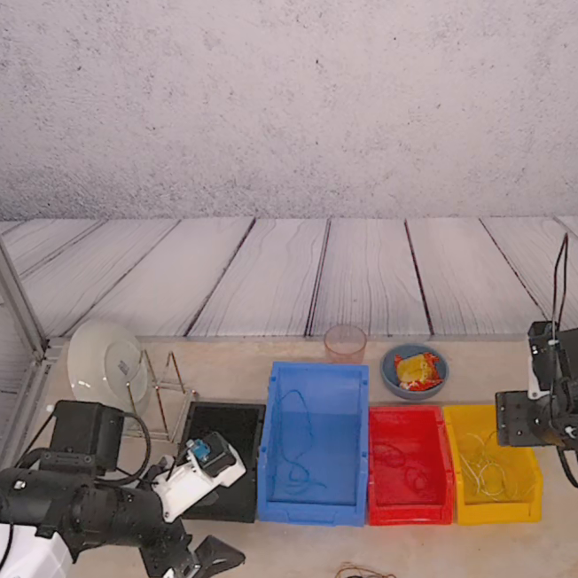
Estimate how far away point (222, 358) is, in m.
1.220
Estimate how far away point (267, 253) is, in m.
1.132
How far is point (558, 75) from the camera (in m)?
0.910
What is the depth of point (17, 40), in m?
0.876
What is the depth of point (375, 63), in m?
0.900
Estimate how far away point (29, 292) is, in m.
1.190
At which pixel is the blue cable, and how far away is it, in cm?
(308, 418), 110.9 cm
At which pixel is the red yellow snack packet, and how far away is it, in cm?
(417, 371), 113.3 cm
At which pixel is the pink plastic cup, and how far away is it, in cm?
(348, 345), 115.3 cm
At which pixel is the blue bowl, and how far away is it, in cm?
(404, 350), 116.2 cm
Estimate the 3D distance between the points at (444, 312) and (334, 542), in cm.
49.2
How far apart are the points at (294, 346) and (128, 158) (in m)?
0.428
